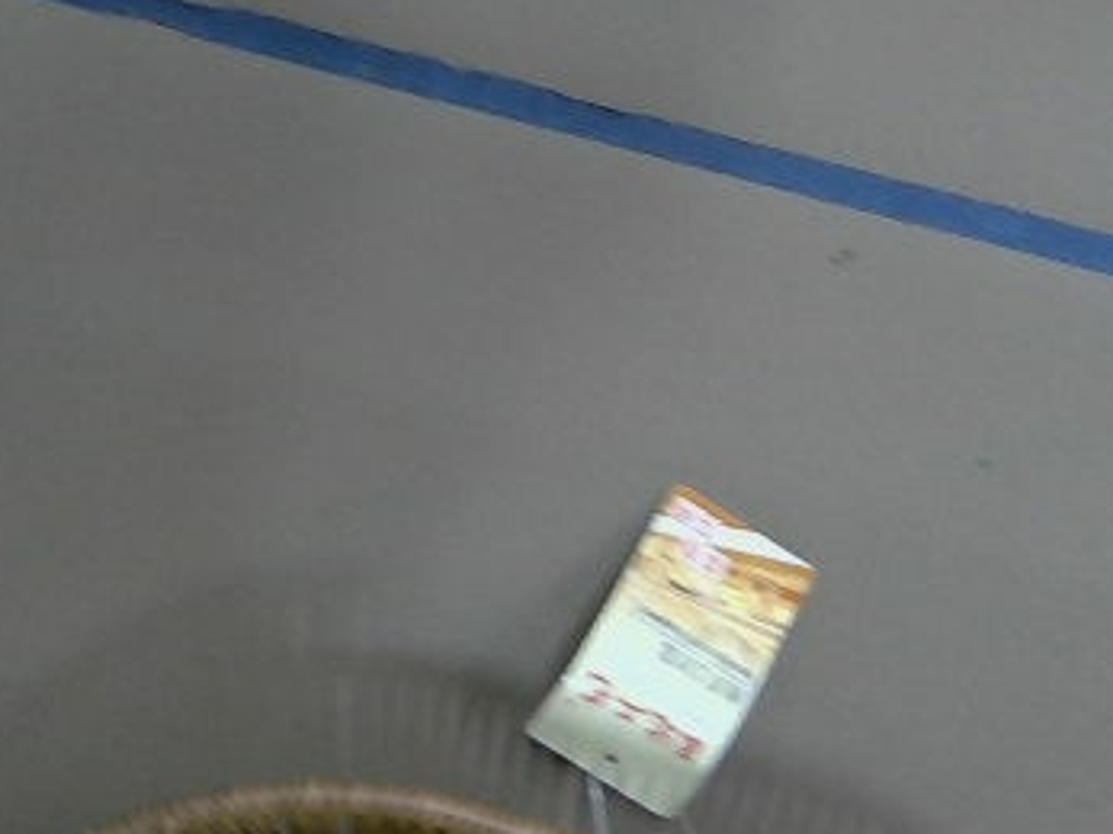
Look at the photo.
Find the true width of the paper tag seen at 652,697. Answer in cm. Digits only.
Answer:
4.2
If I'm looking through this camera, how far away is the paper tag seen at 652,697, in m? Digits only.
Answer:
0.359
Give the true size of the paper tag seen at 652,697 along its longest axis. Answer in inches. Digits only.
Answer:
2.8
